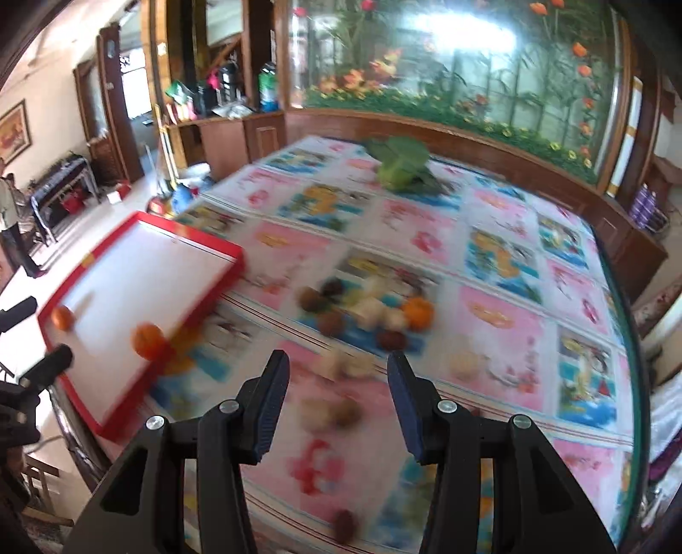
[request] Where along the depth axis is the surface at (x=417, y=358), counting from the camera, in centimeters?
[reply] Approximately 22.1 cm.
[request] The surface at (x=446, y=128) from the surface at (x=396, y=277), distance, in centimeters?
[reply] Somewhere around 108.4 cm.
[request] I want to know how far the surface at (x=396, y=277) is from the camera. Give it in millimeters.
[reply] Roughly 288 mm from the viewpoint.
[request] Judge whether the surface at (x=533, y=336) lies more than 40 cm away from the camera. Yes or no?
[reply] no
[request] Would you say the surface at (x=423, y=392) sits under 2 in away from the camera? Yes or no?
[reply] no
